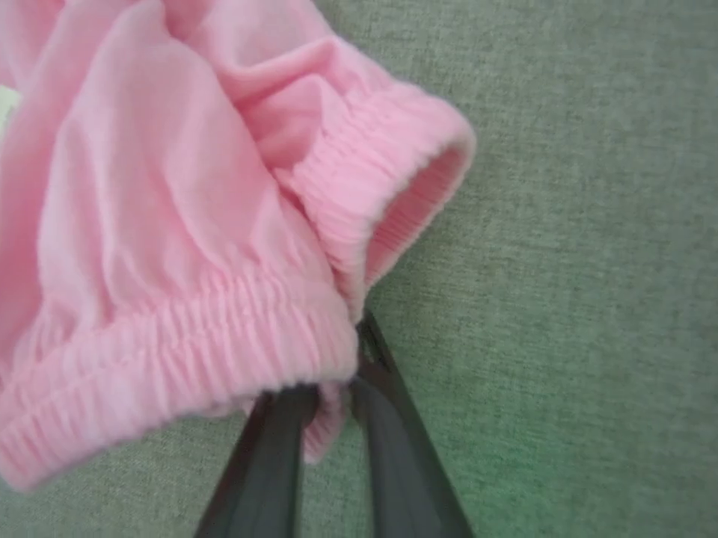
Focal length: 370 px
Of the surface at (x=389, y=308) and the surface at (x=151, y=278), the more remote from the camera is the surface at (x=389, y=308).
The camera sees the surface at (x=149, y=465) at a depth of 109 mm.
Comparing the surface at (x=47, y=438) with the surface at (x=201, y=490), the object at greater depth is the surface at (x=201, y=490).
In this image, the depth of the surface at (x=342, y=187) is roughly 72 mm.
From the viewpoint of this photo, the surface at (x=526, y=211) is 102 mm away.
The direct distance between the surface at (x=47, y=438) and the surface at (x=151, y=278) works out to 33 mm.
